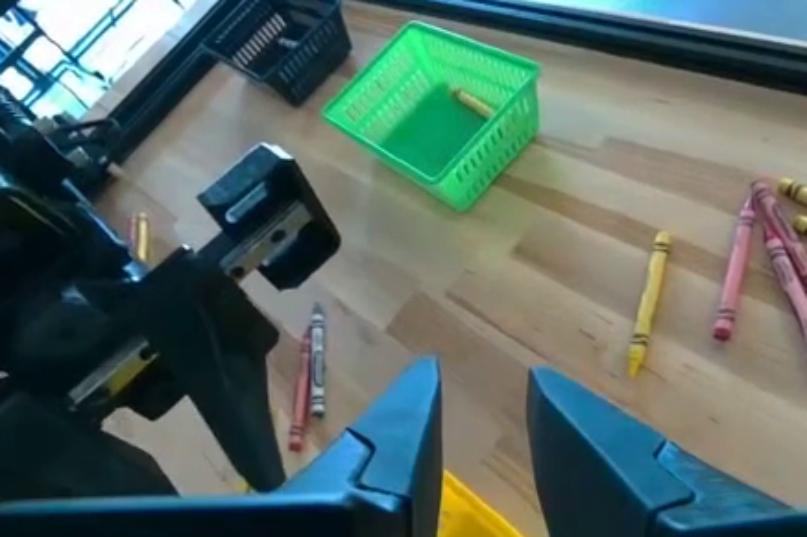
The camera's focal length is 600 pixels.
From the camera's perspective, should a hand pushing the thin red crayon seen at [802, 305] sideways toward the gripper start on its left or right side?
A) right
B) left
A)
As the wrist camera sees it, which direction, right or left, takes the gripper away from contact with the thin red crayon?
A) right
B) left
B)
